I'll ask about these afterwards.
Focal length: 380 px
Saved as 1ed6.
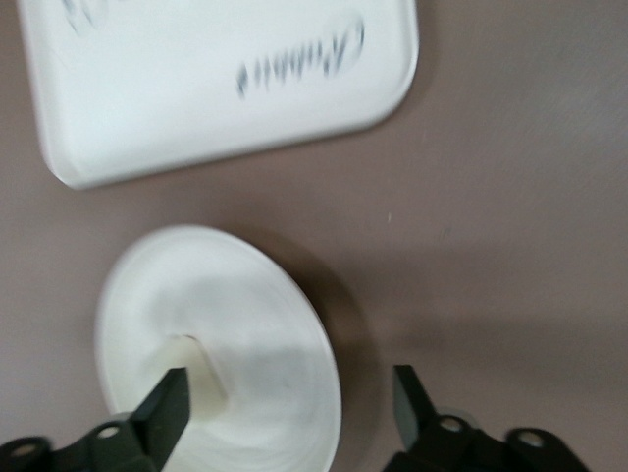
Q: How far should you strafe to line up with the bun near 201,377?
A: 6.7 cm left.
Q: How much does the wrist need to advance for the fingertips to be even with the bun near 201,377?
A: 9.2 cm.
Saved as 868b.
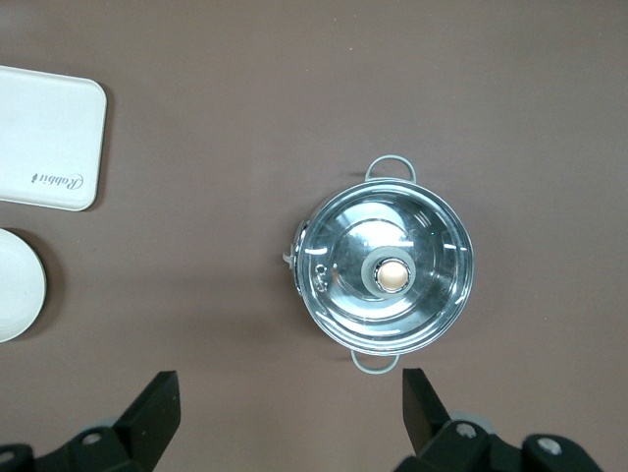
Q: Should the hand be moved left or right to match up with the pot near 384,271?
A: Right.
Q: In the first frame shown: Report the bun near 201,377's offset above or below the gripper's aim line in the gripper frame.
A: 4.8 cm down.
